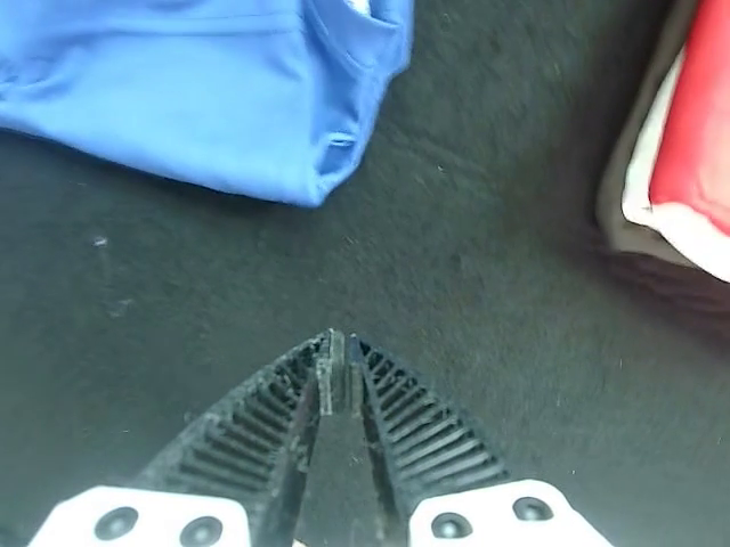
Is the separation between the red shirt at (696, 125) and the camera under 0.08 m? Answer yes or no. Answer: no
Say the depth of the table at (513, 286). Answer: approx. 0.256 m
